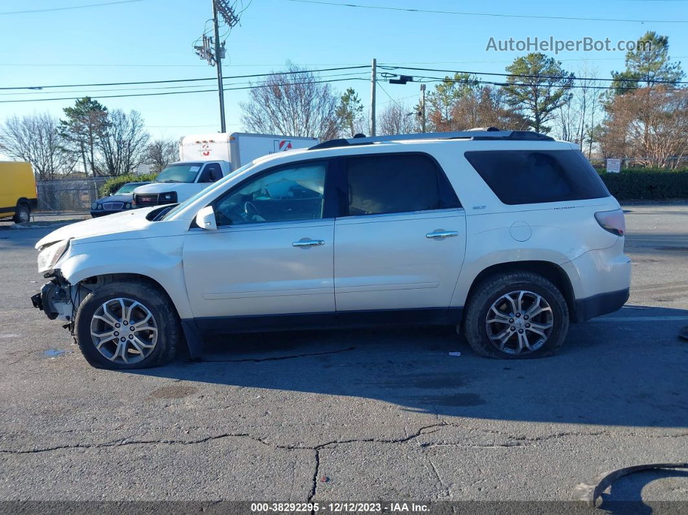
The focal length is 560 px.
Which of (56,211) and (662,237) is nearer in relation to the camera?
(662,237)

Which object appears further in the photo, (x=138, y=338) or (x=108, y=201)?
(x=108, y=201)

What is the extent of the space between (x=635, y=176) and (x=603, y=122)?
13.0 metres

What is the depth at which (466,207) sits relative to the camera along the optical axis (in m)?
4.93

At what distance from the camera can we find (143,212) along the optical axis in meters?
5.78

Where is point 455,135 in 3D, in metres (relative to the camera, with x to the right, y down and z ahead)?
(1.06, -1.17, 5.35)

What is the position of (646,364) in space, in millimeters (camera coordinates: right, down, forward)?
(2640, 932, 4879)

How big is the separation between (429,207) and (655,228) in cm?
1327

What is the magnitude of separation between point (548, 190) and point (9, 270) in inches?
387

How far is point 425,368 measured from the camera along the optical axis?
4.88 metres

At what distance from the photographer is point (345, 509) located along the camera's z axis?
2973 mm

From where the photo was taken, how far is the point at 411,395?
4.35 metres

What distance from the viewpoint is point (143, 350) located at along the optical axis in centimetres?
498

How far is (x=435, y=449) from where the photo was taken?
354cm

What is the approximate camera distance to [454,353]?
5.23 meters

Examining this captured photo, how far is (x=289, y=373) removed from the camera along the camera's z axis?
4852mm

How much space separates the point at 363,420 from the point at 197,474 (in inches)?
47.3

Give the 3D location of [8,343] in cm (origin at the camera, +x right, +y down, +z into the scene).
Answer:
(-351, 90, 587)

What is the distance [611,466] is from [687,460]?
1.58 ft

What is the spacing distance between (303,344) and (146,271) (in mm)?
1688

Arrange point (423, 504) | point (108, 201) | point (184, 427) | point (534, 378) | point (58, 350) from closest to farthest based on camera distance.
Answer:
point (423, 504) < point (184, 427) < point (534, 378) < point (58, 350) < point (108, 201)

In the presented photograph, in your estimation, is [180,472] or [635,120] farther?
[635,120]

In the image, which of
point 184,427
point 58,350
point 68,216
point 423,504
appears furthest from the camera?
point 68,216
